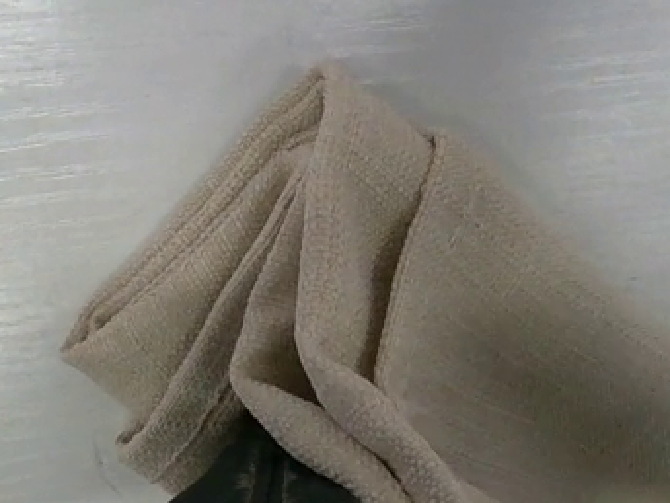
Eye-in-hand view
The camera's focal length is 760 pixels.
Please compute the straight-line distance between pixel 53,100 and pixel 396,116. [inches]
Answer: ~2.3 inches
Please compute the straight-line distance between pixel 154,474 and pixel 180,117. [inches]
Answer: ~2.6 inches
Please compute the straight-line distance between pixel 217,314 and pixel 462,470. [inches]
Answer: ~2.4 inches
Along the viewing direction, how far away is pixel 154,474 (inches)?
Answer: ~5.6 inches
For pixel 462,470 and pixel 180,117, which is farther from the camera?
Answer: pixel 462,470
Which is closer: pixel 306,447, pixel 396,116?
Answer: pixel 306,447
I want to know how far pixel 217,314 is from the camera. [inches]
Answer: ~5.3 inches
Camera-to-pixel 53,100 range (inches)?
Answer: ~5.0 inches
